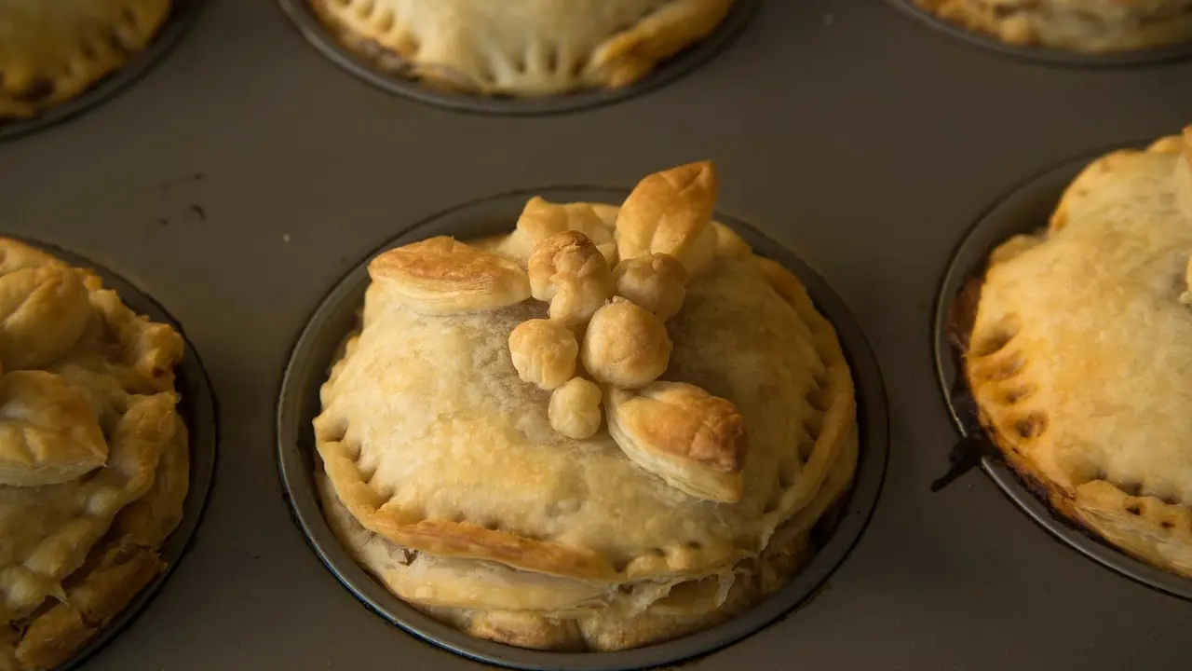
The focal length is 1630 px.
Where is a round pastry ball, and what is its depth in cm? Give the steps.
Position in the image: (570, 276)
Opposite edges: (552, 236), (588, 319)
Apparent span = √((588 − 552)² + (319 − 236)²) = 90 px
Actual span ≈ 1.4 cm
Distance from the camera = focal length × actual span ÷ apparent span = 1630 × 1.4 ÷ 90 = 25.4 cm
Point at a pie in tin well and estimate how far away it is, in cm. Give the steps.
Position in the image: (587, 425)
Opposite edges: (319, 463), (849, 382)
Apparent span = √((849 − 319)² + (463 − 382)²) = 536 px
Actual span ≈ 8.4 cm
Distance from the camera = focal length × actual span ÷ apparent span = 1630 × 8.4 ÷ 536 = 25.5 cm
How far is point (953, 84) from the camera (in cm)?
33.1
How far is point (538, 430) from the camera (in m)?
0.251
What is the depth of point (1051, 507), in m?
0.270
